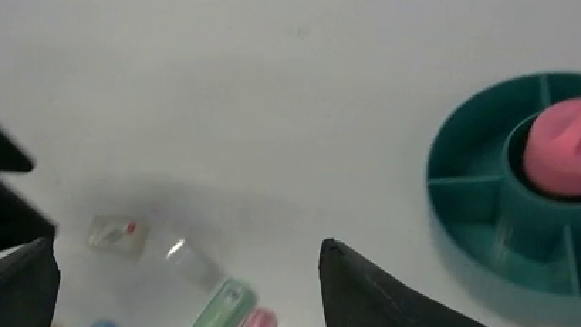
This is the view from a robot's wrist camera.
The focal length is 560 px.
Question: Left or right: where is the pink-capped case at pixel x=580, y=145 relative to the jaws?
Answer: Aligning the TCP with the pink-capped case at pixel x=580, y=145 requires a shift to the right.

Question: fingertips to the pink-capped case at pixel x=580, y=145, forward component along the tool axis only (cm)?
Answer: The remaining forward travel before the fingers are even with the pink-capped case at pixel x=580, y=145 is 10.6 cm.

